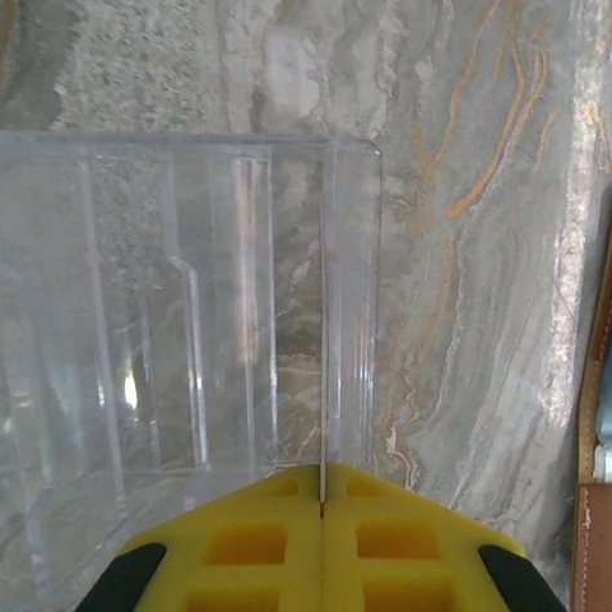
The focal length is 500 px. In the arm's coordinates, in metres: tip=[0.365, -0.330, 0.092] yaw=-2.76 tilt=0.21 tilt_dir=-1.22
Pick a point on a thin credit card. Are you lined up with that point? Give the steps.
Thin credit card: pixel (321, 491)
Going straight down, the gripper lands at: (320, 365)
Offset right in the image: about 0.001 m
Offset up in the image: about 0.009 m, after correcting for the viewing angle (in raw pixels, the point is below the landing spot)
Image right, in the arm's axes = (cos(yaw), sin(yaw)) = (cos(-2.76), sin(-2.76)) = (-0.928, -0.372)
Image up, in the arm's axes = (-sin(yaw), cos(yaw)) = (0.372, -0.928)
Move = offset right * image right + offset up * image up = 0.001 * (-0.928, -0.372) + 0.009 * (0.372, -0.928) = (0.002, -0.009) m
Goal = tip + move = (0.365, -0.330) + (0.002, -0.009) = (0.367, -0.339) m
Length of the move = sqrt(0.002^2 + (-0.009)^2) = 0.009 m
Lined up (within 0.02 m)? 0.009 < 0.02, so yes
